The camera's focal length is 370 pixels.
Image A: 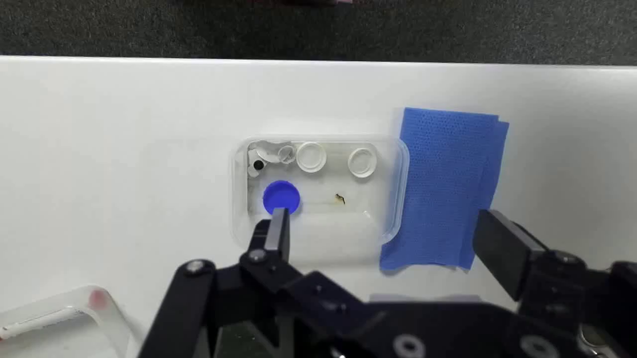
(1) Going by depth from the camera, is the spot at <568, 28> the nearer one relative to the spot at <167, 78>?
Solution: No.
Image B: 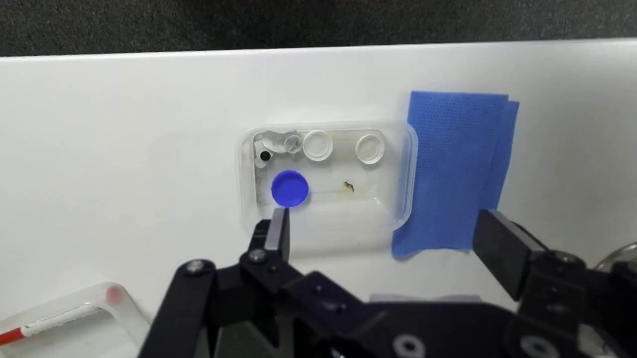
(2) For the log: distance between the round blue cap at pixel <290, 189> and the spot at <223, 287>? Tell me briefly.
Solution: Close to 26.8 centimetres.
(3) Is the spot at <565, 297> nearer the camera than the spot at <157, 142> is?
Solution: Yes.
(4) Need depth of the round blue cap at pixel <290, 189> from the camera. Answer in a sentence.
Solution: It's 37.7 centimetres away.
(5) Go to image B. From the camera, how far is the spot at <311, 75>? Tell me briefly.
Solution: Roughly 35.2 centimetres from the viewpoint.
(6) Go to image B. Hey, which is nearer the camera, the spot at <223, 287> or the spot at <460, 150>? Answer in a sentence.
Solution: The spot at <223, 287> sits closer.
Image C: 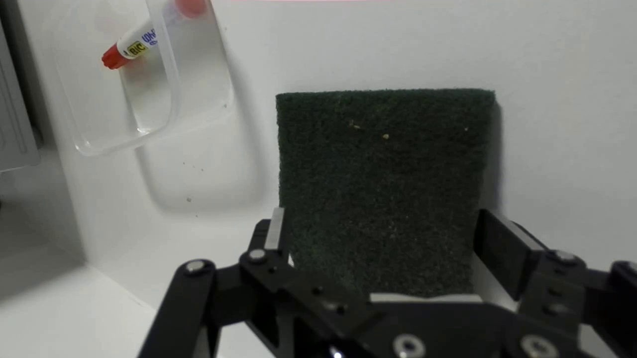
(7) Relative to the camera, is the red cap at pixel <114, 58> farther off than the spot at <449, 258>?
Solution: Yes.
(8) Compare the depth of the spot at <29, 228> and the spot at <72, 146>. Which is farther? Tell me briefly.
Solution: The spot at <29, 228>.
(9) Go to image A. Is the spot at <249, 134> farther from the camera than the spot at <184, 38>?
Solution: No.
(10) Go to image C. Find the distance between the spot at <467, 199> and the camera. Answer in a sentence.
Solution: It's roughly 16.3 centimetres from the lens.
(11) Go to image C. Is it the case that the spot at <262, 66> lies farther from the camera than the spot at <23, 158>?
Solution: No.
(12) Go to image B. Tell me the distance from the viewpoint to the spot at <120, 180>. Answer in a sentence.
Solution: Its depth is about 35.0 centimetres.
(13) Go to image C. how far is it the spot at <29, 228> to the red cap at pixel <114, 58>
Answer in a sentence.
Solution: I get 53.3 centimetres.
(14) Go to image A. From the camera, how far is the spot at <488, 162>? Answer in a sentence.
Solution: The camera is 42.2 centimetres from the spot at <488, 162>.
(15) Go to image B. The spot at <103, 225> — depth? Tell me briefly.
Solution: Roughly 36.1 centimetres.
